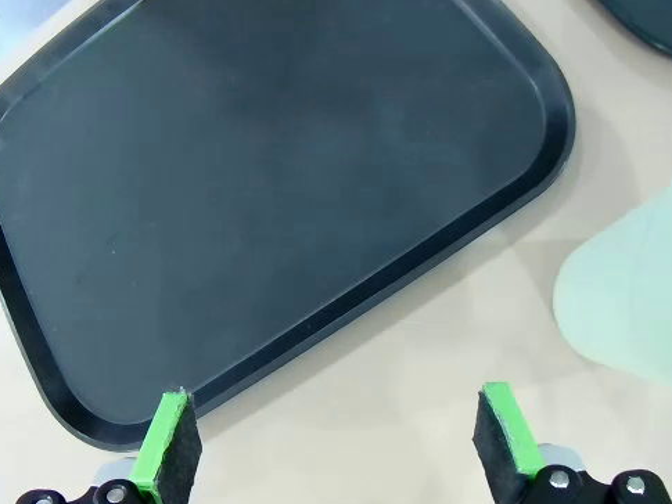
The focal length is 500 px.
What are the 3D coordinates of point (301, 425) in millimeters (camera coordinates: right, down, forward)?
(-18, 89, 246)

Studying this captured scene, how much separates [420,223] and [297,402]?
11.1cm

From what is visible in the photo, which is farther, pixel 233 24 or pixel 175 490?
pixel 233 24

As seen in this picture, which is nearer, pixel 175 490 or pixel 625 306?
pixel 175 490

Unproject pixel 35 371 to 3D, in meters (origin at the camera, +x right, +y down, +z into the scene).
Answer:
(-0.177, 0.070, 0.252)

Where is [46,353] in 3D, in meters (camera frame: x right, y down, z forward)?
(-0.174, 0.060, 0.262)

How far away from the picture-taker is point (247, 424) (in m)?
0.249

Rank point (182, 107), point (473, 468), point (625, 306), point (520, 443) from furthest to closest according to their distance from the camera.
point (182, 107) → point (473, 468) → point (625, 306) → point (520, 443)

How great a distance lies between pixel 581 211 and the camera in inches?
9.65

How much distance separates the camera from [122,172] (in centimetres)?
27.6

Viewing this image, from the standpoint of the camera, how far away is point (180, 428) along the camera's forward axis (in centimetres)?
12.0

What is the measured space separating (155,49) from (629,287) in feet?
0.951

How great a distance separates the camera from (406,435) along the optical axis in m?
0.239

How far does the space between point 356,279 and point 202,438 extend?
0.119 m

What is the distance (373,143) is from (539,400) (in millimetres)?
160

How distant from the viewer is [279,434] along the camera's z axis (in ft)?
0.809

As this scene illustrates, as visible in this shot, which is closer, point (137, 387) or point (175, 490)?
point (175, 490)

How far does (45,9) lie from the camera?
133.9 cm

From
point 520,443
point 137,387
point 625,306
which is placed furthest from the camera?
point 137,387

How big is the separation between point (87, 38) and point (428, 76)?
0.230 metres

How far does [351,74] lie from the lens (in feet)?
0.881

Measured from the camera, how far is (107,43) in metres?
0.293

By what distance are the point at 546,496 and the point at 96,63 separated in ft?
1.105
